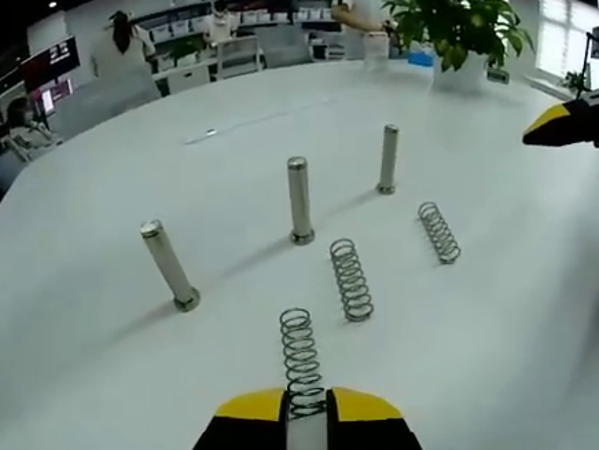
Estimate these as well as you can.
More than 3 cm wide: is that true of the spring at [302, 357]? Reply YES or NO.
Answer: NO
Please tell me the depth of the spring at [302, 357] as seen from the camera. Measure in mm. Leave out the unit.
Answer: 136
